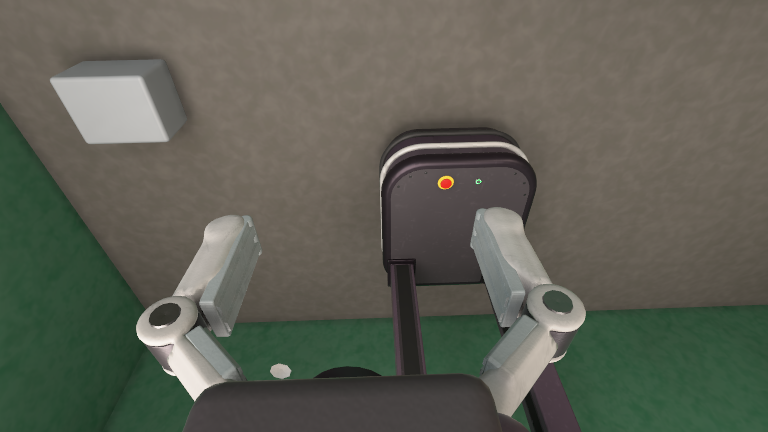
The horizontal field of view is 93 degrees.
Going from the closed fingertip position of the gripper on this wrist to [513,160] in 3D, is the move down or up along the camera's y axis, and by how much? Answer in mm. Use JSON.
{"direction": "up", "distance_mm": 164}

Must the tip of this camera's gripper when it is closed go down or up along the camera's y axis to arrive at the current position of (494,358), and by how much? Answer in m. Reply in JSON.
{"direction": "down", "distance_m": 0.026}

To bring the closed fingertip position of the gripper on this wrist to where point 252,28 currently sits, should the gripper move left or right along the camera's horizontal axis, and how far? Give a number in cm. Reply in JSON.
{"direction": "left", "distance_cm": 37.3}

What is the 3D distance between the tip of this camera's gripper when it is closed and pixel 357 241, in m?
1.489

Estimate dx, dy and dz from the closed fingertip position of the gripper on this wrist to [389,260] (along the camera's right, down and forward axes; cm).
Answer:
(2.5, 15.3, 116.5)

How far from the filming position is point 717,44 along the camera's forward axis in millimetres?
1121

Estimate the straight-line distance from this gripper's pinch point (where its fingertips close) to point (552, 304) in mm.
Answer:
60

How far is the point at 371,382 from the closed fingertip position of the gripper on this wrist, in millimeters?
83

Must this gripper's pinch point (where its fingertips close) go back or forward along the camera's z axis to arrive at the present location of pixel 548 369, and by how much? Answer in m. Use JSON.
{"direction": "forward", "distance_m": 0.862}

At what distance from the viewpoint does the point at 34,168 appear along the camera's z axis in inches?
50.30

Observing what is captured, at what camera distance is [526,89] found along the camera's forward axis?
1.192 meters

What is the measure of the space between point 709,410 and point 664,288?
55.7 cm

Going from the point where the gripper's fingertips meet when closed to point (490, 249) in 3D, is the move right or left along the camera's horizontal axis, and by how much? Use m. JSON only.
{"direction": "right", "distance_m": 0.036}

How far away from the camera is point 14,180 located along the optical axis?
120.6 cm

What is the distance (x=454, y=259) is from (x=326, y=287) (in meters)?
0.751

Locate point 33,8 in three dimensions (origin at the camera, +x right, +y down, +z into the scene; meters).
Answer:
(-0.965, -0.571, 1.005)

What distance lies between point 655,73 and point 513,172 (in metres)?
0.599

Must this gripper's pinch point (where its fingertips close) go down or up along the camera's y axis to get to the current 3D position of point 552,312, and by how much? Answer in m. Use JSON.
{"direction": "down", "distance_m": 0.018}

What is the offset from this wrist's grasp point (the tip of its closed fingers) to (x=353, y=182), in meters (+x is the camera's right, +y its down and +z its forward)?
(-0.111, -0.133, 1.283)

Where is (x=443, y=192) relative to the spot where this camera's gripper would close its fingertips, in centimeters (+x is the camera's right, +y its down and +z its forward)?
(18.7, -7.5, 99.1)
